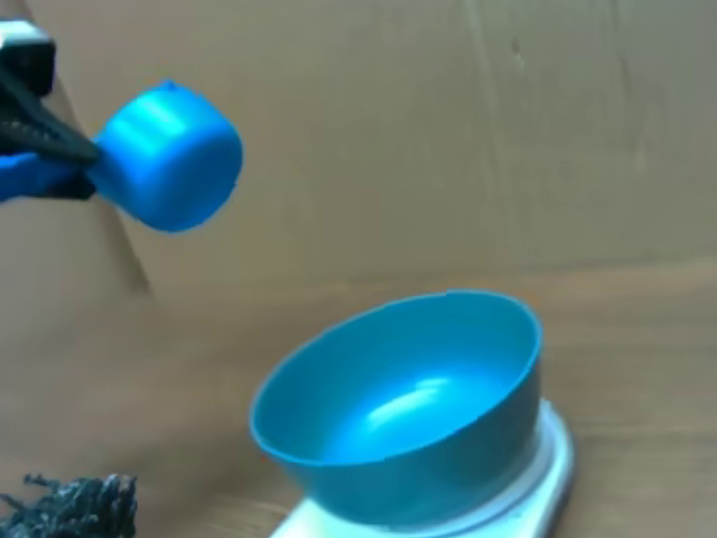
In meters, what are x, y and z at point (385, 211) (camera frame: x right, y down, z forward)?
(0.035, -0.068, 0.761)

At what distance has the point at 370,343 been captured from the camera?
0.427 meters

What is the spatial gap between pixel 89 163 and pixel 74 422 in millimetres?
418

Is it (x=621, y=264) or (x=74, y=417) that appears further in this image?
(x=74, y=417)

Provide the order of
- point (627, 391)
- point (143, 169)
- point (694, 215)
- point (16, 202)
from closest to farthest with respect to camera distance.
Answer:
point (143, 169)
point (627, 391)
point (694, 215)
point (16, 202)

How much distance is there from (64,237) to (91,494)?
1.074 m

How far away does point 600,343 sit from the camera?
0.487 m

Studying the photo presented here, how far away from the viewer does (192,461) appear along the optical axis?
53.4 cm

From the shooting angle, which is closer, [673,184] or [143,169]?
[143,169]

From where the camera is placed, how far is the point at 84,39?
0.941 meters

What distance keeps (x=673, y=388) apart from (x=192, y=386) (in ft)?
1.555

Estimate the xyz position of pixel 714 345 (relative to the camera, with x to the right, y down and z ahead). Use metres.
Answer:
(0.262, 0.056, 0.431)

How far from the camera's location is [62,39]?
3.167 ft

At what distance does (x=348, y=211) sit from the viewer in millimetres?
795

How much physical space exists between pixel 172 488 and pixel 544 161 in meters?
0.449

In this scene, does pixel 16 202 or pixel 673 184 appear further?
pixel 16 202

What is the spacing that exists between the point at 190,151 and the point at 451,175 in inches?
14.50

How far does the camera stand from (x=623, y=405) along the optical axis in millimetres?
405

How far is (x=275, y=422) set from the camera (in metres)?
0.369

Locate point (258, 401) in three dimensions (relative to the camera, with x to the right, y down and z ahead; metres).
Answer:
(-0.056, 0.075, 0.366)

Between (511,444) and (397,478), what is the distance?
0.202ft

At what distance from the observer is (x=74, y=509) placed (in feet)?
0.279

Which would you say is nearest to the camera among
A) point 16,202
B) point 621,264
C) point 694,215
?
point 694,215
